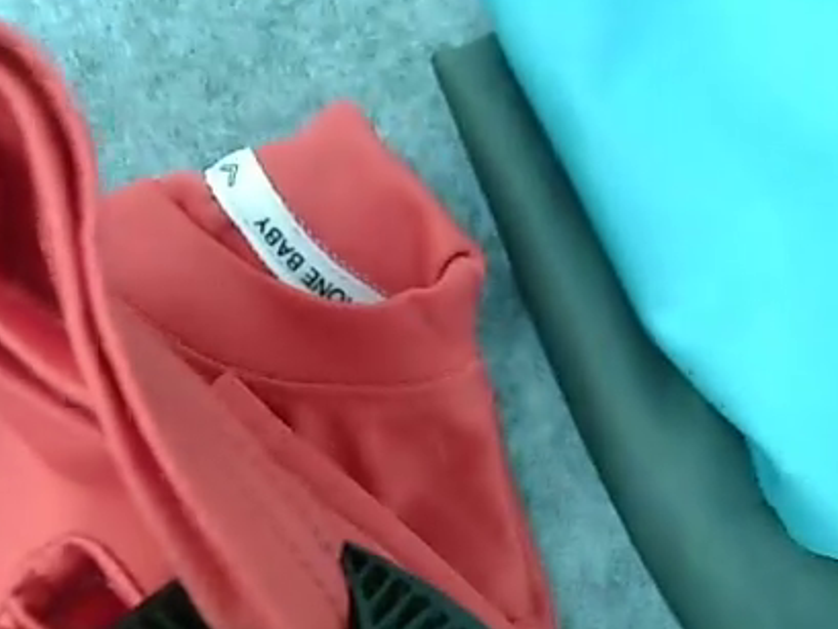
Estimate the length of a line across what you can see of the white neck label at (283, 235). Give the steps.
Physical span ≈ 3.5 cm
Endpoints: (218, 162), (342, 301)
Span in the image = √((342 - 218)² + (301 - 162)²) = 186 px
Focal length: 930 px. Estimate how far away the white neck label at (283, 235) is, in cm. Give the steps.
Distance from the camera = focal length × physical span / span in the image = 930 × 3.5 / 186 = 17.5 cm
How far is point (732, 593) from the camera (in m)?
0.19
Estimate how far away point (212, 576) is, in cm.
10.5
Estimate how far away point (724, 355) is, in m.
0.18
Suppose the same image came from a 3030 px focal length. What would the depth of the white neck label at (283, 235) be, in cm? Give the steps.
Distance from the camera = focal length × physical span / span in the image = 3030 × 3.5 / 186 = 57.0 cm
